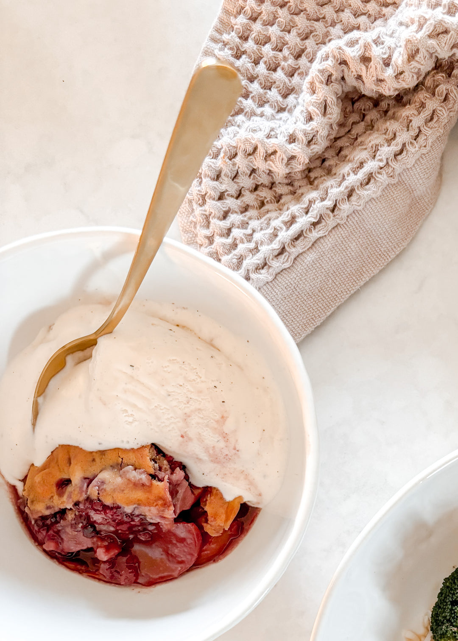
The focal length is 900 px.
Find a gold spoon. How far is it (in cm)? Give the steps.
Pixel: (168, 193)
Opposite edges: (34, 424), (232, 67)
Span in pixels = sqrt((232 - 34)^2 + (424 - 67)^2) = 408 px
True span ≈ 15.5 cm
Distance = focal length * true span / span in pixels = 900 * 15.5 / 408 = 34.2 cm
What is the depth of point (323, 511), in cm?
44.9
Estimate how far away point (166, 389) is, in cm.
39.0
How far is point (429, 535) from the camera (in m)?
0.423
